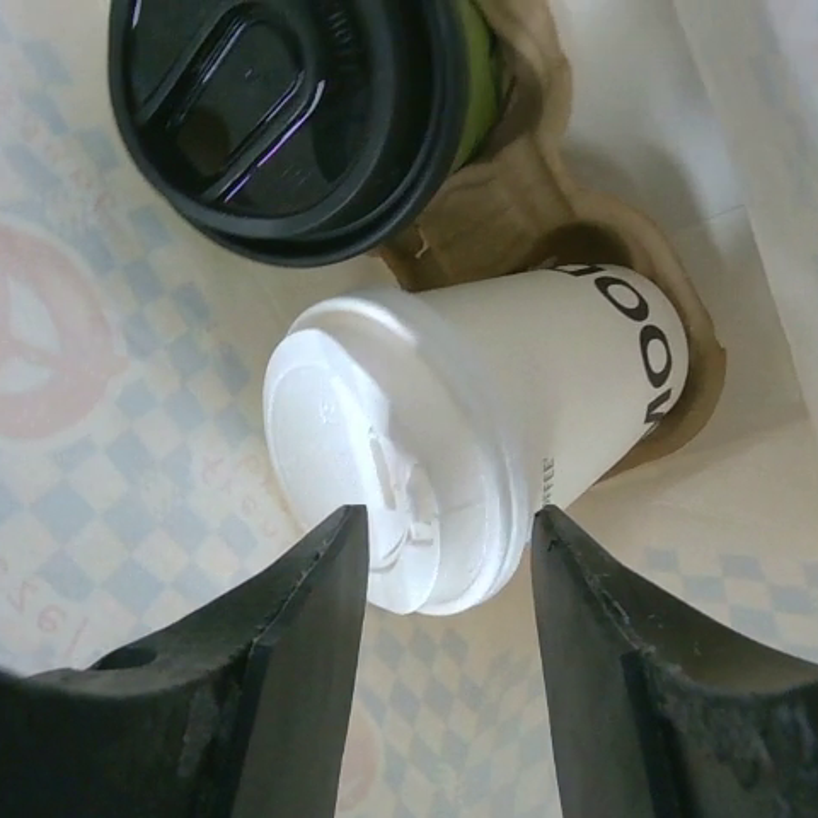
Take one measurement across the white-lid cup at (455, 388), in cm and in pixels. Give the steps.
Real size ~ 7.6 cm
Endpoints: (355, 294), (573, 500)
Size in pixels = sqrt((573 - 355)**2 + (500 - 294)**2) = 300 px
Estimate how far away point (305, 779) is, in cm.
8.8
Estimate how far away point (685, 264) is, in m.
0.282
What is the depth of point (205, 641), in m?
0.079
